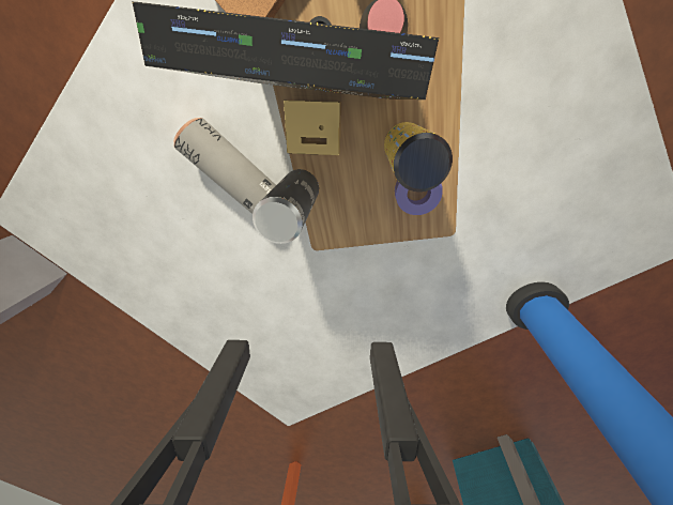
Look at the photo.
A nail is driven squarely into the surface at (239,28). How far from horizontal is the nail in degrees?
90
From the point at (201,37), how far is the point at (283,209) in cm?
14.8
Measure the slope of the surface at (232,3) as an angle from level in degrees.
0
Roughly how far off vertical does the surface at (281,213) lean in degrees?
90
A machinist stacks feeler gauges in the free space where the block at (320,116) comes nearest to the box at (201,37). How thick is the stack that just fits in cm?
0.9
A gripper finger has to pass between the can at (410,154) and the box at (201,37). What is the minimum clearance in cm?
2.9
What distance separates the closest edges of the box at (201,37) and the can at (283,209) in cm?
9.8
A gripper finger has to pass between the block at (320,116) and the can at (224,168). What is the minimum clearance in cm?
4.5
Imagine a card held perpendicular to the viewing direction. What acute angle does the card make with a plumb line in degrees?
60
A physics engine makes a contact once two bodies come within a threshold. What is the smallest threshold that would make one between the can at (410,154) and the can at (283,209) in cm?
10.2
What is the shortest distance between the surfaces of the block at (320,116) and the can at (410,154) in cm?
5.8
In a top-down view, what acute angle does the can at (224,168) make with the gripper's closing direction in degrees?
43
